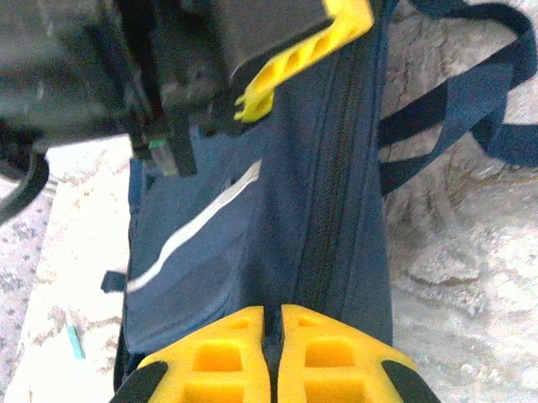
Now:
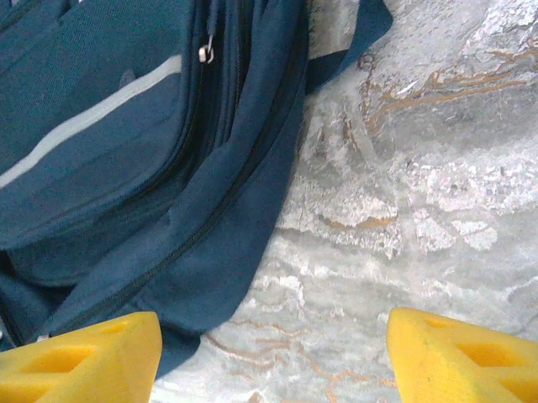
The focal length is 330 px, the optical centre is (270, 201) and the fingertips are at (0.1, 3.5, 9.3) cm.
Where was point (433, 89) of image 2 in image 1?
[509, 173]
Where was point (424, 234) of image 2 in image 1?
[504, 296]
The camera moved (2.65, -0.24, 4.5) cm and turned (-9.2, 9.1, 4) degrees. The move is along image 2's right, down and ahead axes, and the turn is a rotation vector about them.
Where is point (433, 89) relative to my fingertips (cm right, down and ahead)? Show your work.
Same point in image 1: (509, 173)
Lens distortion: small
Without the rotation = (509, 173) rotated by (9.2, -9.1, -4) degrees = (438, 110)
Parallax in y = 110 − 89 = 21 px
Pixels from centre = 110 − 201 = -91 px
Depth = (focal length × move down − pixels from centre × move ahead) / parallax = (330 × (-0.24) − (-91) × 4.5) / 21 = (-79.2 − (-409.5)) / 21 = 330.3 / 21 = 15.7 cm
Right of the camera ≈ 7.8 cm
Down from the camera ≈ -5.5 cm
Offset = (right, down, depth) − fingertips = (7.8, -5.5, 15.7) − (0.1, 3.5, 9.3) = (7.7, -9.0, 6.4) cm
Between the fingers? no
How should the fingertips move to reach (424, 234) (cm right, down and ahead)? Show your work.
Same point in image 1: (504, 296)
Lens distortion: small
Without the rotation = (504, 296) rotated by (9.2, -9.1, -4) degrees = (431, 222)
Parallax in y = 222 − 234 = -12 px
Pixels from centre = 222 − 201 = 21 px
Depth = (focal length × move down − pixels from centre × move ahead) / parallax = (330 × (-0.24) − 21 × 4.5) / (-12) = (-79.2 − 94.5) / (-12) = -173.7 / (-12) = 14.5 cm
Right of the camera = (x − centre x) × depth / focal length = (424 − 270) × 14.5 / 330 = 6.8 cm
Down from the camera = (y − centre y) × depth / focal length = (234 − 201) × 14.5 / 330 = 1.4 cm
Offset = (right, down, depth) − fingertips = (6.8, 1.4, 14.5) − (0.1, 3.5, 9.3) = (6.7, -2.1, 5.2) cm
Between the fingers? no
